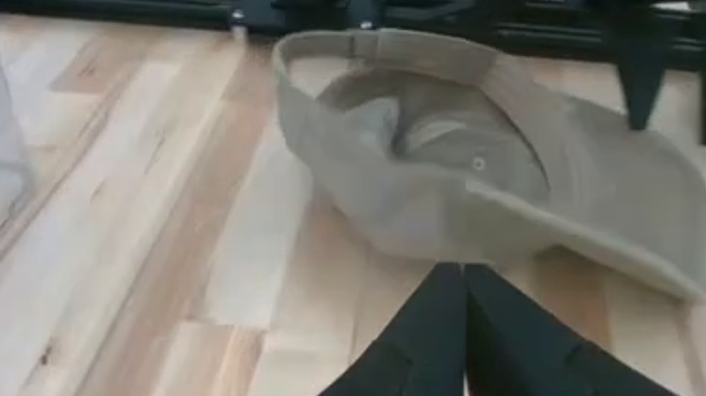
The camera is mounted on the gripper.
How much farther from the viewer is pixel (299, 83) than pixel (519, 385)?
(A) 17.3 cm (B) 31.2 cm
(B) 31.2 cm
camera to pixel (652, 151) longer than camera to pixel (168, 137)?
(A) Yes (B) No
(B) No
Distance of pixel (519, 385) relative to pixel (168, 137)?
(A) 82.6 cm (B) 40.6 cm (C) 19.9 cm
(B) 40.6 cm
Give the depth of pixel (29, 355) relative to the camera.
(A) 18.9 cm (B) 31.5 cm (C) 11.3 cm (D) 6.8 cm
(B) 31.5 cm
